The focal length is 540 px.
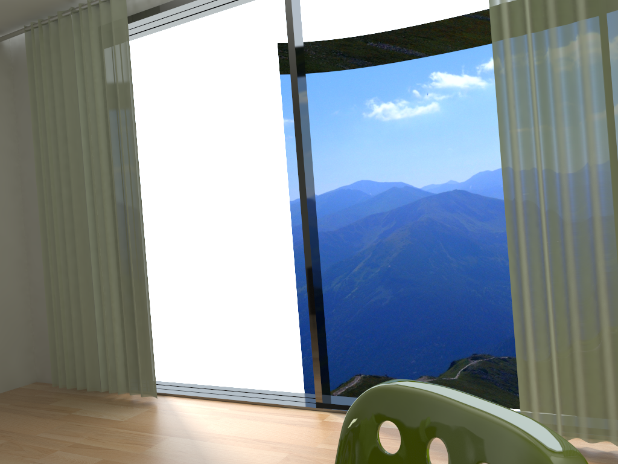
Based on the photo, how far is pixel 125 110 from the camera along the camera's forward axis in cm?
337

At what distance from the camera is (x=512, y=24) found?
90.0 inches

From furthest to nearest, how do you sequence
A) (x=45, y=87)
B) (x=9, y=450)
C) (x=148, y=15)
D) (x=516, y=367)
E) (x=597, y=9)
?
1. (x=516, y=367)
2. (x=45, y=87)
3. (x=148, y=15)
4. (x=9, y=450)
5. (x=597, y=9)

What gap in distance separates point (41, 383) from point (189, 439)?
1962 mm

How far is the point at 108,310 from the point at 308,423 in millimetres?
1587

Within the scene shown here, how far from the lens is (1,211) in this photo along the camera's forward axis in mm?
3947

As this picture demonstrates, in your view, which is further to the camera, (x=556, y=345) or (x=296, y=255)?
(x=296, y=255)

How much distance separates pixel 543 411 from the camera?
7.51 feet

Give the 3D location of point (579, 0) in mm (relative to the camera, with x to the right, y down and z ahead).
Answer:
(1103, -941, 2181)

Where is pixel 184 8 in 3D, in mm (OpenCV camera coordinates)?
(-772, -1389, 3334)

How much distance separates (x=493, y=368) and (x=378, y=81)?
5.05 metres

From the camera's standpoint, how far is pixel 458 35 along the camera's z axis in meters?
8.55

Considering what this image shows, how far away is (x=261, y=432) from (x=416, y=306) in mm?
6555

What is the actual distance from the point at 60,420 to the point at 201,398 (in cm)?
82

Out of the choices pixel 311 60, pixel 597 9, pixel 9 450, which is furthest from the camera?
pixel 311 60

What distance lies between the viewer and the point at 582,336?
7.24ft

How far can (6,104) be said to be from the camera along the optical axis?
4.04 metres

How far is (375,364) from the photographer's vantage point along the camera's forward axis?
9119 mm

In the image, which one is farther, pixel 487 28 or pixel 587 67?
pixel 487 28

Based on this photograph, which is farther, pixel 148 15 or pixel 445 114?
pixel 445 114

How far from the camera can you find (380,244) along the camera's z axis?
906 cm

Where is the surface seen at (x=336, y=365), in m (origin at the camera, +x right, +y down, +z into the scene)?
(0.47, 2.29, 9.18)

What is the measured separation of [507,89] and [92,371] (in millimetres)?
3077
